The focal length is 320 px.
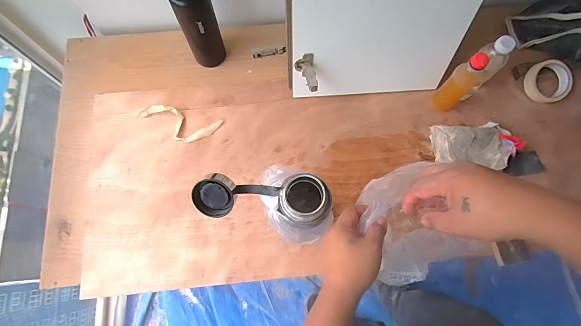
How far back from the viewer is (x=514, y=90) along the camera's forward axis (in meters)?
0.77

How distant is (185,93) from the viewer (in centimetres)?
77.2

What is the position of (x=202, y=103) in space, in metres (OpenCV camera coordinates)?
(-0.209, -0.142, 0.764)

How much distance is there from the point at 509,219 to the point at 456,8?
47.6 centimetres

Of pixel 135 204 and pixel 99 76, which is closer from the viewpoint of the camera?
pixel 135 204

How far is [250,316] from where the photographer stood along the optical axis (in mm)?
1189

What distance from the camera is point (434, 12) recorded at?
63.4 cm

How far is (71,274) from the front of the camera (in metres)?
0.68

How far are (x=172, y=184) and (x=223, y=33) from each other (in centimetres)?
40.4

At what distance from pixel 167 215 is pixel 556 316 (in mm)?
1333

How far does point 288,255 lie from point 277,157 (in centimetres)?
21.3

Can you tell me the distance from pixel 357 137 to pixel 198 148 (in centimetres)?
36.4

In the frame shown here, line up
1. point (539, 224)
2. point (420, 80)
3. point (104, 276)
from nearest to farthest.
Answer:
point (539, 224) < point (104, 276) < point (420, 80)

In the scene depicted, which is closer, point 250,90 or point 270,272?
point 270,272

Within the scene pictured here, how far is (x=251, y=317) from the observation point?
118.8 centimetres

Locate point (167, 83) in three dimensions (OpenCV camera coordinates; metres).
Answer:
(-0.297, -0.192, 0.780)

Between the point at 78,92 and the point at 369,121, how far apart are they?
0.70m

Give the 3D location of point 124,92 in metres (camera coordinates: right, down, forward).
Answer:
(-0.392, -0.167, 0.764)

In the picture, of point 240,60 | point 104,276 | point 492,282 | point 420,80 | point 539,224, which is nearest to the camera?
point 539,224

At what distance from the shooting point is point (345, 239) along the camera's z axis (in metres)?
0.41

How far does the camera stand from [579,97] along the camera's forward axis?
30.25 inches

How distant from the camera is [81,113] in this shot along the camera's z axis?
772mm

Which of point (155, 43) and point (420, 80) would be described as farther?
point (155, 43)
